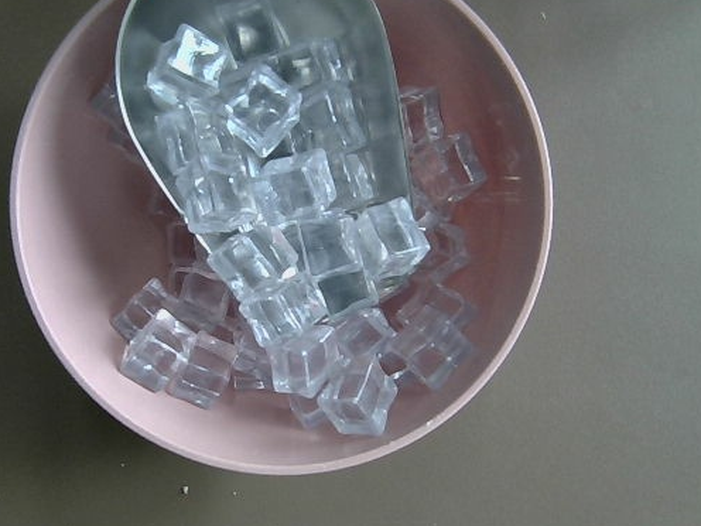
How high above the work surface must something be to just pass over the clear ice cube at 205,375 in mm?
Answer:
Approximately 62 mm.
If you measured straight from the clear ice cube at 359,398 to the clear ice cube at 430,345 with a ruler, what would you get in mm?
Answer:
Approximately 37 mm.
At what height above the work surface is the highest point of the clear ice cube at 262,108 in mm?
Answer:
Approximately 103 mm.
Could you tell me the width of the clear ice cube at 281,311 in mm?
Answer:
Approximately 28 mm.
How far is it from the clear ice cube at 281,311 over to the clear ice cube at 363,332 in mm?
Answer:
Approximately 35 mm.
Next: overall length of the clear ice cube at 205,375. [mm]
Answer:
Approximately 29 mm.
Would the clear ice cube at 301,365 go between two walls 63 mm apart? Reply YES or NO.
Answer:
YES.
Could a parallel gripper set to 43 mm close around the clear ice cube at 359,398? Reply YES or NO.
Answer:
YES.
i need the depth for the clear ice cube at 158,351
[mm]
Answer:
Approximately 268 mm.
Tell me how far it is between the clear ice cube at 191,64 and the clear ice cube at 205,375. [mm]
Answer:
Approximately 123 mm.
